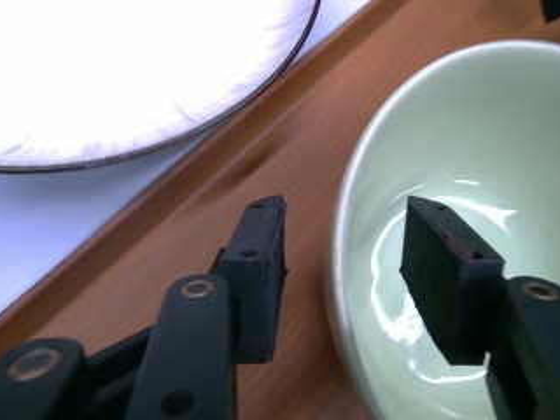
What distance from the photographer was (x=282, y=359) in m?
0.133

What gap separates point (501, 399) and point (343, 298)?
33 millimetres

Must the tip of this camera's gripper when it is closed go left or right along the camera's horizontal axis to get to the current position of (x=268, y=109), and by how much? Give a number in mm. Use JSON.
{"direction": "left", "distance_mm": 22}

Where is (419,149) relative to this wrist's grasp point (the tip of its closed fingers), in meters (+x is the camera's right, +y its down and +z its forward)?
(0.032, -0.028, 0.021)

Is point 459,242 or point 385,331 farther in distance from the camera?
point 385,331

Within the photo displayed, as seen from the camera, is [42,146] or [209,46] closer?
[42,146]

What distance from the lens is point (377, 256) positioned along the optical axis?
0.142m

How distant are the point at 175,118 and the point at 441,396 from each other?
0.458ft

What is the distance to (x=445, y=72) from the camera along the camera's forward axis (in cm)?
10.2

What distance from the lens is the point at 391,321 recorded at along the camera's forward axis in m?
0.139

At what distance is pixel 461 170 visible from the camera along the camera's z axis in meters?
0.142

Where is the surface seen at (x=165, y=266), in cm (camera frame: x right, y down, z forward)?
(-4.0, 2.0, 13.5)

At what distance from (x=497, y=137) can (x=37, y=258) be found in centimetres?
16.5

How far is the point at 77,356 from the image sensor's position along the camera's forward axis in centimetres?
5.5

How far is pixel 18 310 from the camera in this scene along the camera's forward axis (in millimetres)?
118

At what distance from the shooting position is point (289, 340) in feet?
0.443

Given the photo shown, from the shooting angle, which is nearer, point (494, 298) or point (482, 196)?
point (494, 298)

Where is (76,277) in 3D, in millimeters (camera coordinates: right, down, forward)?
(-65, 22, 125)

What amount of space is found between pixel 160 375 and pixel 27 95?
0.128 metres

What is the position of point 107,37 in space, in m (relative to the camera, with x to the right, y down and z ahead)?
(-0.065, -0.065, 0.147)

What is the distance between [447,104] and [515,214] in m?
0.060

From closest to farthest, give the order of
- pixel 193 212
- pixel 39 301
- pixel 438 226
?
pixel 438 226, pixel 39 301, pixel 193 212

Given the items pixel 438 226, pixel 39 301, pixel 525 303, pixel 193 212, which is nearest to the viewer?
pixel 525 303

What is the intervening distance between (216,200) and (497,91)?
10.3 centimetres

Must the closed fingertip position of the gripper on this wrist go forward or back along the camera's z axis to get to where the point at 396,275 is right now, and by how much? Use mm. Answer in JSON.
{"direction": "forward", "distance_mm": 31}

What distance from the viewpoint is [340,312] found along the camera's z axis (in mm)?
76

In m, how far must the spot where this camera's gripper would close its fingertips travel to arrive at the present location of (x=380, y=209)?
0.037
